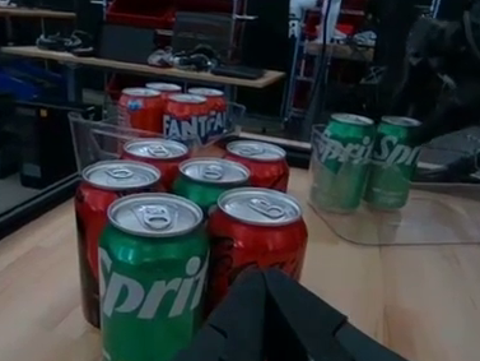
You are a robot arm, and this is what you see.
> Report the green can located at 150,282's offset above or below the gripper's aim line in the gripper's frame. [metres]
The up/down move of the end effector in its own frame that lines it up with the green can located at 150,282 is 0.055 m down.
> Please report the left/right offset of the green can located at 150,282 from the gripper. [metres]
Relative to the jaws, the side-to-side position of the green can located at 150,282 is 0.048 m to the left.
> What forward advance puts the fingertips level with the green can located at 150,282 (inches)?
In the gripper's forward direction, the gap from the tips to the green can located at 150,282 measures 4.0 in.
